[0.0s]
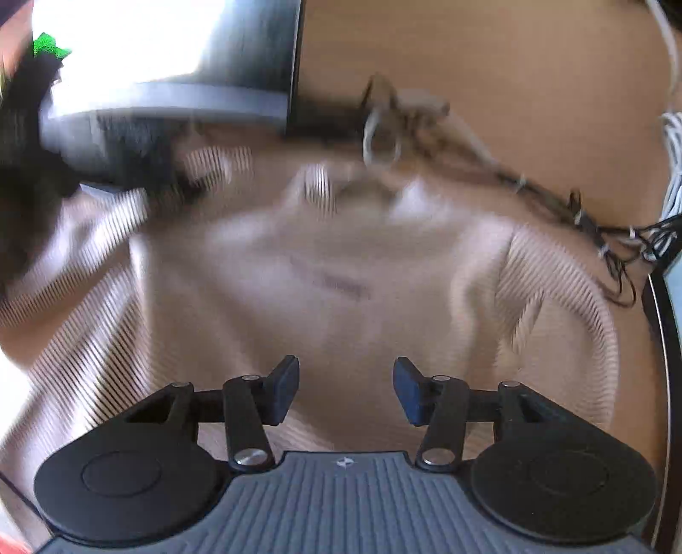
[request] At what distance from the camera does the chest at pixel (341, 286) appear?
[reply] Roughly 198 mm
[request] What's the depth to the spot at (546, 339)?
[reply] Roughly 172 mm
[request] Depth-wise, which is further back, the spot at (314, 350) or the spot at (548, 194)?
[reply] The spot at (548, 194)
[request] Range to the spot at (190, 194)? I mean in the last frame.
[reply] Roughly 240 mm
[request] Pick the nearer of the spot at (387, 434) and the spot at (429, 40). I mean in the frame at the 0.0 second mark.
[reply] The spot at (387, 434)
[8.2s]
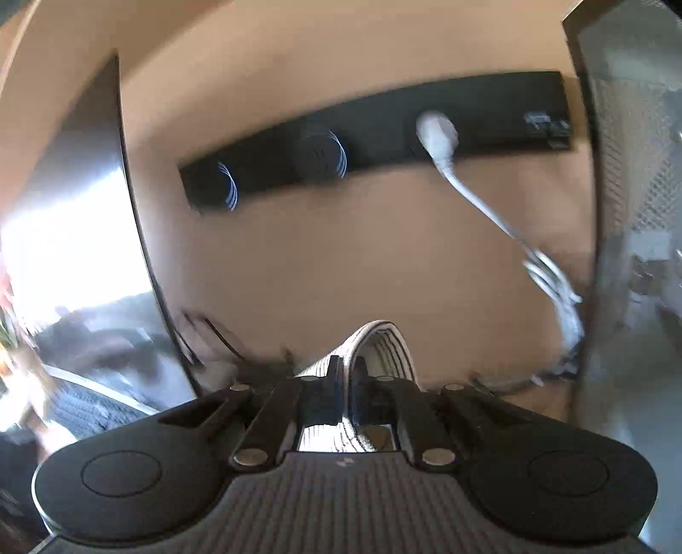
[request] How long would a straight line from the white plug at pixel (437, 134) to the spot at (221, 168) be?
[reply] Roughly 275 mm
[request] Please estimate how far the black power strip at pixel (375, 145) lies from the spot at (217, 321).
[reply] Roughly 379 mm
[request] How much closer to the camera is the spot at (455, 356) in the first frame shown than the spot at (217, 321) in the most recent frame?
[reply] 342 mm
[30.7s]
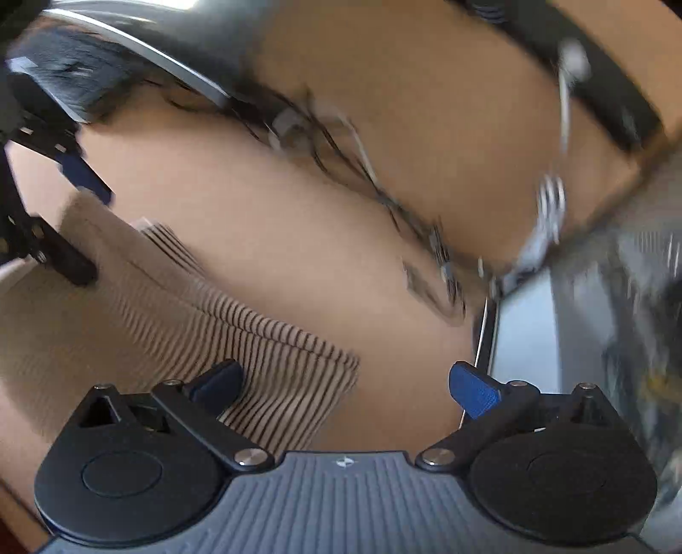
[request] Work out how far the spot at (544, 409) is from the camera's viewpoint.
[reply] Roughly 72 mm
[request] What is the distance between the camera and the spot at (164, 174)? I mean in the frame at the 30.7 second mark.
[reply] Roughly 271 mm
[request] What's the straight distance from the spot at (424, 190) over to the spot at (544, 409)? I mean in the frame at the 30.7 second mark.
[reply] Roughly 403 mm
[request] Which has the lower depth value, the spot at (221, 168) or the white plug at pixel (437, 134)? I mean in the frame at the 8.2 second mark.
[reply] The white plug at pixel (437, 134)
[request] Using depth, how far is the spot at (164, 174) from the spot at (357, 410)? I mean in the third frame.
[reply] Roughly 292 mm
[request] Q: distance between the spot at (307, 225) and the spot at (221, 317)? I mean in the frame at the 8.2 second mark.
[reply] Roughly 237 mm
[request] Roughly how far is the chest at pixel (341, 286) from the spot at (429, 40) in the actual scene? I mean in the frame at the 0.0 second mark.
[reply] Roughly 280 mm
